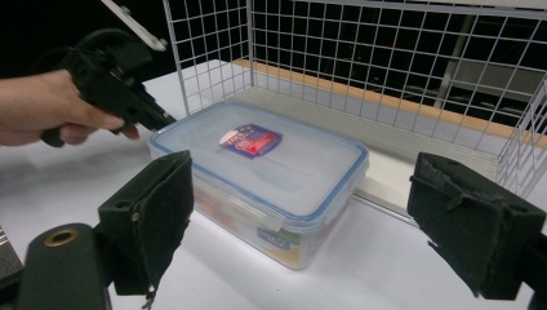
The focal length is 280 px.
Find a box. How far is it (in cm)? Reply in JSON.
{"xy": [261, 180], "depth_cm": 22.3}
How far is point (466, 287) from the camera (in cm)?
22.1
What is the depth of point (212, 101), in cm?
50.5
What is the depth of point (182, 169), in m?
0.083
